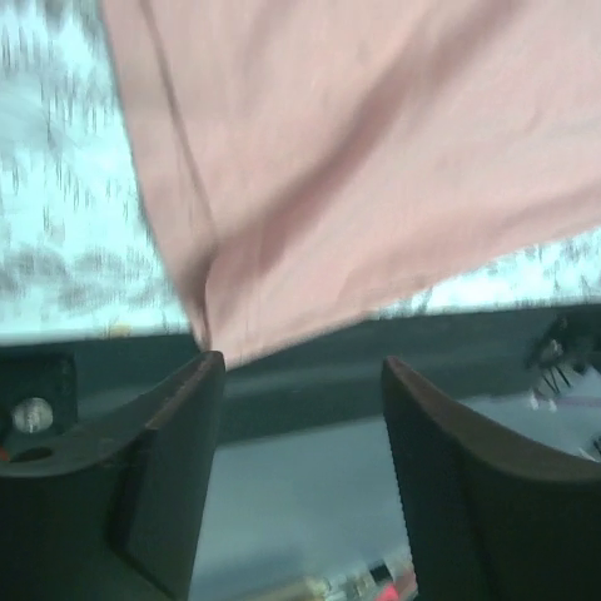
the pink cloth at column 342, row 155 left or right of hand	right
the pink cloth z distance from camera	24.6 centimetres
